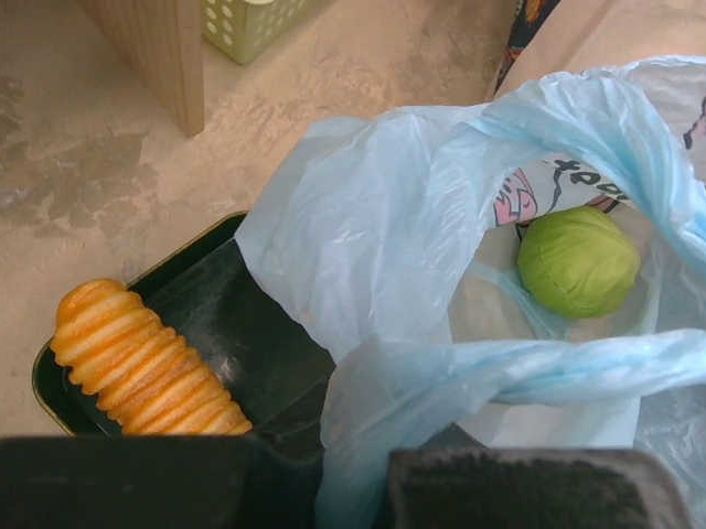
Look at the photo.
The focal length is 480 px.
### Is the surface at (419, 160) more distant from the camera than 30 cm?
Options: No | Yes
No

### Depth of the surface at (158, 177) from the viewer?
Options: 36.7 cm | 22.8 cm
36.7 cm

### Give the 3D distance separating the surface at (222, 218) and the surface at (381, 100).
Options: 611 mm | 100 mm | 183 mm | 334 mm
183 mm

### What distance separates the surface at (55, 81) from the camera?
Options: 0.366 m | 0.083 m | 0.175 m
0.366 m

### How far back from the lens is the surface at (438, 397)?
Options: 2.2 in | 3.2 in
3.2 in

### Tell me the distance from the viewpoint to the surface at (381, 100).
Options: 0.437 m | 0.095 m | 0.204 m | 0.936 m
0.437 m

